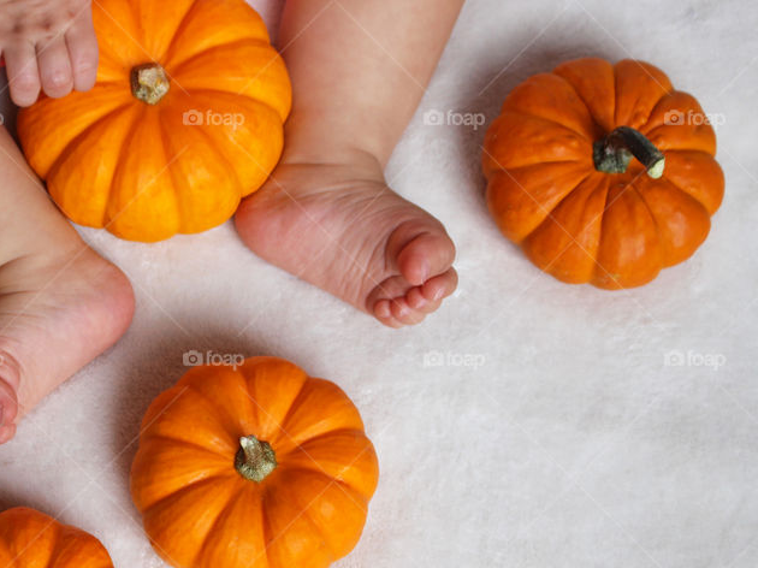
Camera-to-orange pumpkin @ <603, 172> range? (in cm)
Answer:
53.3
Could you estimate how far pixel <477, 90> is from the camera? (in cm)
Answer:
58.9
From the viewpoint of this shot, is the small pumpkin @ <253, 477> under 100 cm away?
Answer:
yes
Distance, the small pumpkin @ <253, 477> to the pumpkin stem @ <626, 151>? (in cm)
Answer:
18.1
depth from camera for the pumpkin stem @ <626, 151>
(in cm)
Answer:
52.7
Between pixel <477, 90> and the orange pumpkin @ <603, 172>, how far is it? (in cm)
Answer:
7.8
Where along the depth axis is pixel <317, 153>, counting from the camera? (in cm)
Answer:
55.0
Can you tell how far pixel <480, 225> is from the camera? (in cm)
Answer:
57.4
